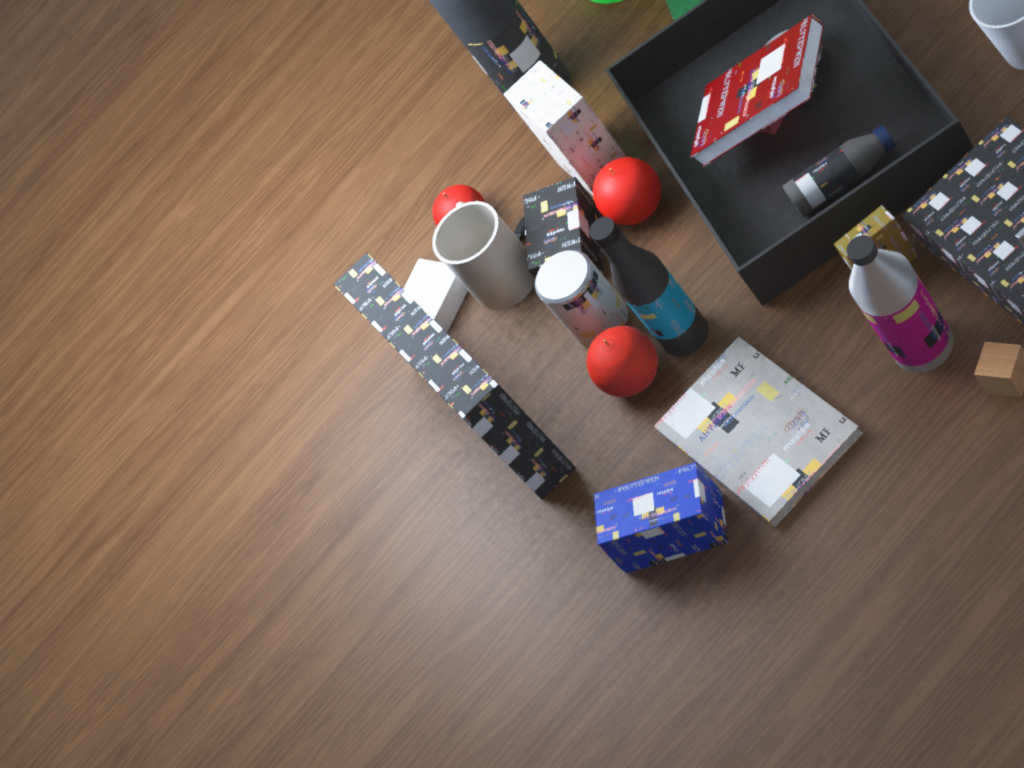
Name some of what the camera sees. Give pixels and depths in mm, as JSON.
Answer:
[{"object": "box", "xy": [436, 291], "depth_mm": 2958}, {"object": "bottle", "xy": [837, 170], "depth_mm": 2747}]

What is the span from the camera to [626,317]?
9.281 ft

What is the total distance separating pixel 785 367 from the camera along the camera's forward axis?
269.2cm

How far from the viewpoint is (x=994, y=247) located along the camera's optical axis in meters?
2.573

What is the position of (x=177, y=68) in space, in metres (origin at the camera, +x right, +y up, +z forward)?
(-0.492, 0.464, 3.482)

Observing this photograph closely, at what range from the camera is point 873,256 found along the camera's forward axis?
246.5 centimetres

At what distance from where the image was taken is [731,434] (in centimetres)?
266.0

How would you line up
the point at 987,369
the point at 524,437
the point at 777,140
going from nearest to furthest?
the point at 987,369
the point at 524,437
the point at 777,140

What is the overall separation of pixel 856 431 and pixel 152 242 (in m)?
1.164

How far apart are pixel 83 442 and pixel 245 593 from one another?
408 millimetres

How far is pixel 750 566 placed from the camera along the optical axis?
101.52 inches

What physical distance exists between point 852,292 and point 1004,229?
0.652 ft

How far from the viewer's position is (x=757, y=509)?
2593 mm

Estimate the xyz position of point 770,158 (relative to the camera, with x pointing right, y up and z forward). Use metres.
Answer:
(0.312, 0.272, 2.856)

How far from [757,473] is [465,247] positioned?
542mm

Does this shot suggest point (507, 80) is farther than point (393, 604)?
Yes

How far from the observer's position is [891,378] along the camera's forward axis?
8.586ft

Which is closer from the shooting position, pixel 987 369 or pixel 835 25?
pixel 987 369
